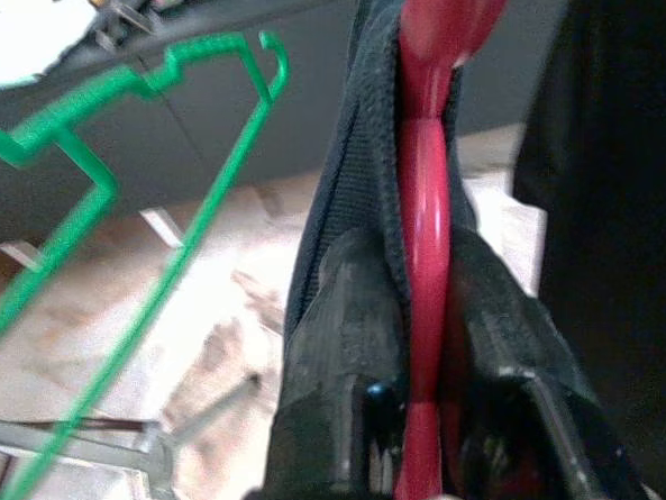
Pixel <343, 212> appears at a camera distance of 9.0 centimeters.
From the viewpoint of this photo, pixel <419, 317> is 7.1 centimeters away.
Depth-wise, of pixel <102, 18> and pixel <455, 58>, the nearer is pixel <455, 58>.
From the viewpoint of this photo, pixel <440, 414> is 7.2 centimeters away.
